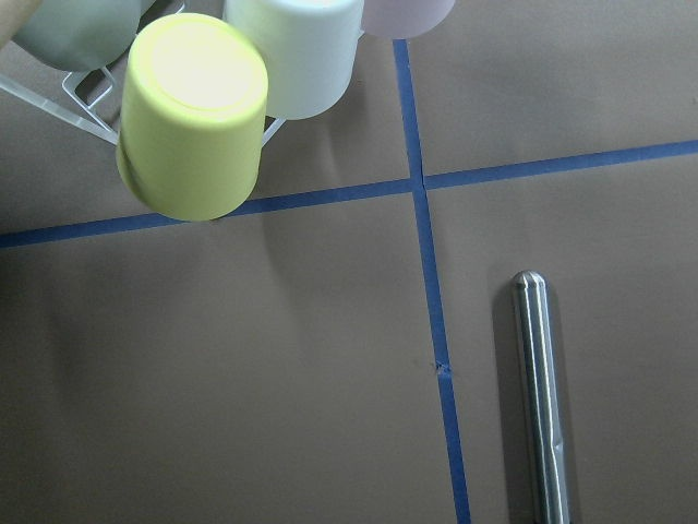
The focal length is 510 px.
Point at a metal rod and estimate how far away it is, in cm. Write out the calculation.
Location: (529, 284)
Edges: (529, 399), (556, 396)
Apparent span = sqrt((556 - 529)^2 + (399 - 396)^2) = 27 px
Physical span: about 1.8 cm
Depth = focal length * physical span / apparent span = 510 * 1.8 / 27 = 34.0 cm
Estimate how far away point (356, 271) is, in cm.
36.0
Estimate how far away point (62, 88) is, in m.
0.359
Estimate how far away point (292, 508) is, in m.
0.361
